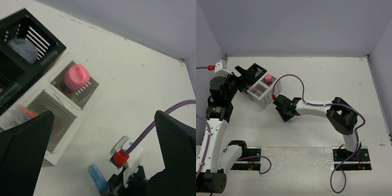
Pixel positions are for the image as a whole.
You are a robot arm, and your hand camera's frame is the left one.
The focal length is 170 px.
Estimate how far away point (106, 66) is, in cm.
57.7
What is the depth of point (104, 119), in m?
0.494
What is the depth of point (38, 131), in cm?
11.9
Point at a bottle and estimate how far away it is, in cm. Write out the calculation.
Position in the image: (75, 75)
Opposite edges: (66, 72), (81, 88)
Apparent span = √((81 - 66)² + (88 - 72)²) = 22 px
Real span ≈ 4.0 cm
Distance from the camera = focal length × real span / apparent span = 170 × 4.0 / 22 = 30.9 cm
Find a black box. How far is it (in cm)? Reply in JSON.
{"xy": [34, 72], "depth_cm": 28.8}
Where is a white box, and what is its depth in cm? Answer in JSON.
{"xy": [56, 156], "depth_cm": 25.9}
